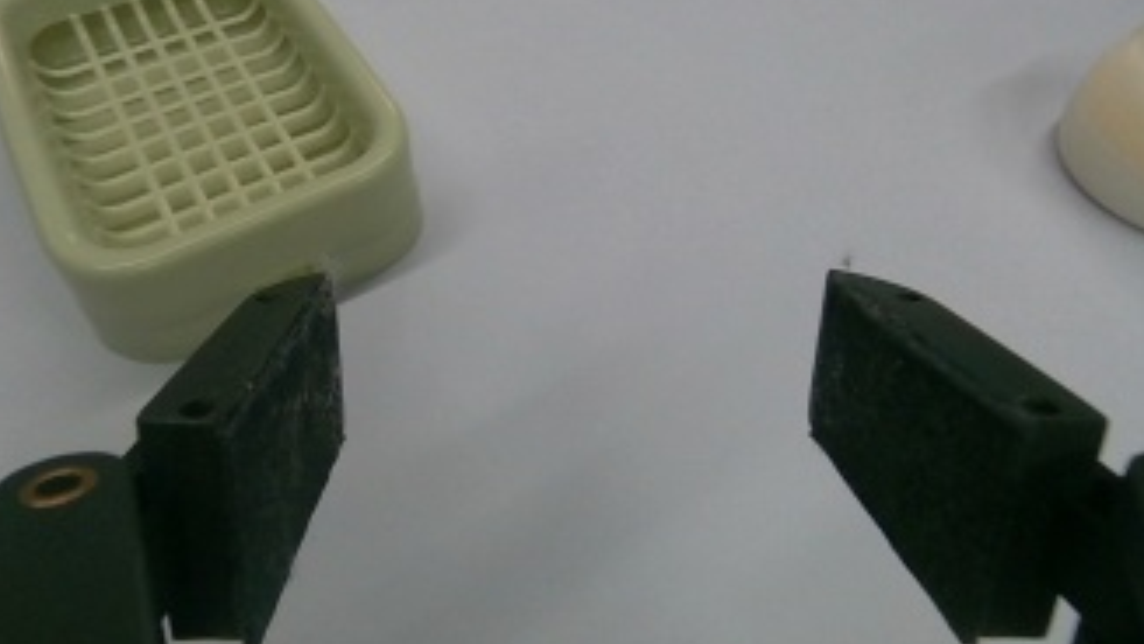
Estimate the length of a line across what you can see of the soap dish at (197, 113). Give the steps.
Real size ≈ 8.5 cm
Edge pixels: (26, 197), (357, 54)
Apparent size = √((357 - 26)² + (197 - 54)²) = 361 px
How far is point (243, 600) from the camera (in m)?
0.071
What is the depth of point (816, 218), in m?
0.213
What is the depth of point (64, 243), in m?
0.160
